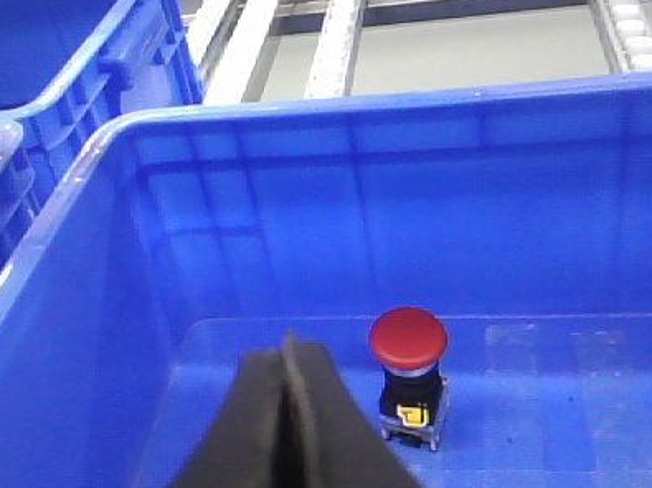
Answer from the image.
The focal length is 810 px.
the red button at [408, 335] width estimate: 35 millimetres.
